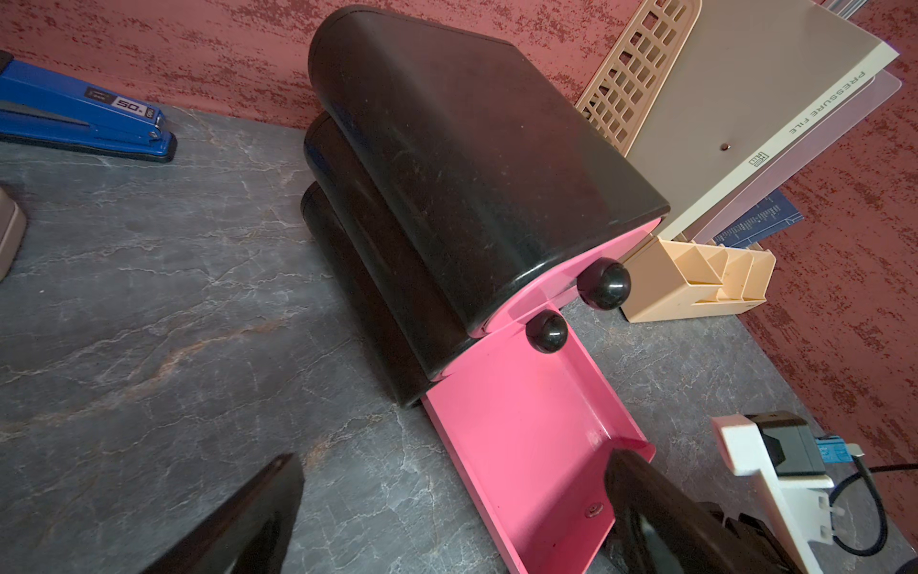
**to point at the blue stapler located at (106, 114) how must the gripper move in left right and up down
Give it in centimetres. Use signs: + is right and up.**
[-28.2, 8.5]

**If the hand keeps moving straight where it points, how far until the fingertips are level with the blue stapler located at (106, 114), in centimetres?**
22.9

